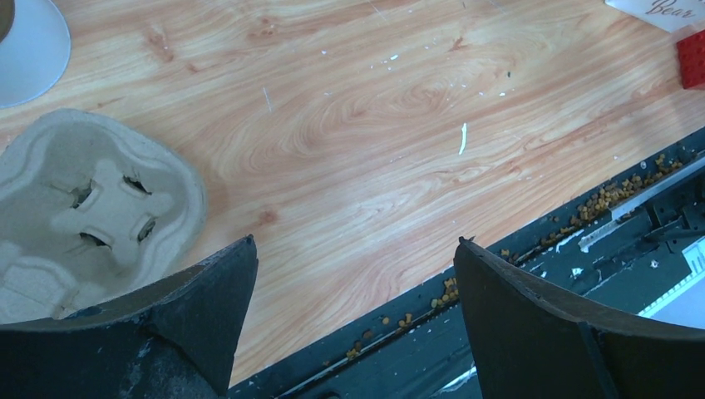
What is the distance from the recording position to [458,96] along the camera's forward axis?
1.214ft

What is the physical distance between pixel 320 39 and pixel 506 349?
1.036 ft

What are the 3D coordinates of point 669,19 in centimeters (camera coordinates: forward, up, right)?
(43.9, 22.7, 38.4)

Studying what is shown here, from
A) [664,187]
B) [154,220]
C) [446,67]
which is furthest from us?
[664,187]

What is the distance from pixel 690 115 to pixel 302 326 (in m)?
0.545

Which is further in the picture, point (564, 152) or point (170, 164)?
point (564, 152)

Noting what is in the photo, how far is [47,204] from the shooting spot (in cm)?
22.0

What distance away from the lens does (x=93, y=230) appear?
0.784 ft

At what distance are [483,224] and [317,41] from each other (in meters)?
0.241

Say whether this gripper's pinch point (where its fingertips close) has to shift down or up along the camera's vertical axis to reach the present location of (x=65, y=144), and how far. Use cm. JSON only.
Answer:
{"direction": "up", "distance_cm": 5.2}

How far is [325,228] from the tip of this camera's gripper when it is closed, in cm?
17.6

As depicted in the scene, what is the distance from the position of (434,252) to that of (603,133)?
0.259m

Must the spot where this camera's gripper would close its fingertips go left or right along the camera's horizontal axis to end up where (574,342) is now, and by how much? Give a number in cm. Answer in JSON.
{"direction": "right", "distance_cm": 4.3}

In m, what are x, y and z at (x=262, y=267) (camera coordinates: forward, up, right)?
(0.306, -0.055, -0.082)

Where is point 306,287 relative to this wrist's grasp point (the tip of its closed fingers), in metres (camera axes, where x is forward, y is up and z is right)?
(0.165, -0.056, -0.044)

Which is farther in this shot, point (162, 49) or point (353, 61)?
point (353, 61)

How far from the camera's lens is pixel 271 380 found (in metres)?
0.312

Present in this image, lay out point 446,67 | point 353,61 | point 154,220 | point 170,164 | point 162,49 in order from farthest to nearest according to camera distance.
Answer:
point 446,67
point 353,61
point 162,49
point 154,220
point 170,164

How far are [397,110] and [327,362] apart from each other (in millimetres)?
249

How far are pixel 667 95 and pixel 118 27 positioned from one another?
60.9 centimetres

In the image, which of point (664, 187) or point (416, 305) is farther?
point (664, 187)

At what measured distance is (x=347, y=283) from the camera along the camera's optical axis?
32.4 cm

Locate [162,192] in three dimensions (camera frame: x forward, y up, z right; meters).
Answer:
(0.244, 0.007, -0.134)

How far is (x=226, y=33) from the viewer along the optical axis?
1.029ft

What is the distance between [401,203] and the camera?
1.128ft

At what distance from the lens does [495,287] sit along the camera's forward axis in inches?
4.18

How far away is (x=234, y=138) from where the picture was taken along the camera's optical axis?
308mm
